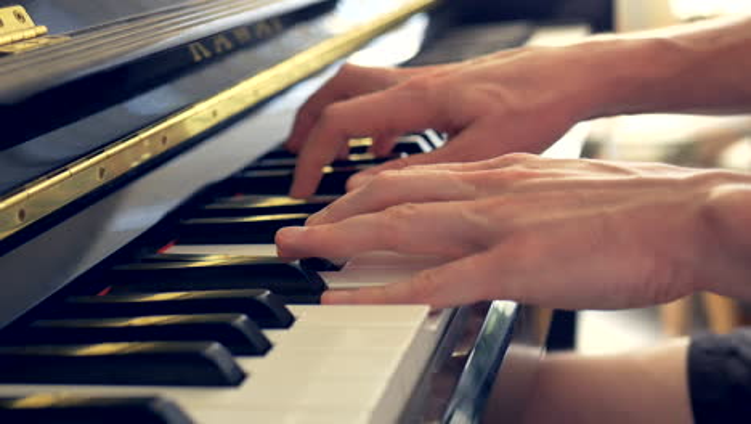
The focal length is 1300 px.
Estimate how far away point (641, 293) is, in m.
0.475
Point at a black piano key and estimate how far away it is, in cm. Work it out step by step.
Location: (148, 330)
Endpoints: (4, 339), (267, 339)
Apparent size = 267 - 4 = 263 px
Real size ≈ 9.0 cm
Depth = focal length × real size / apparent size = 1300 × 9.0 / 263 = 44.5 cm
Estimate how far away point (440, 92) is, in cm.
61.0
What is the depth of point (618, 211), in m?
0.477
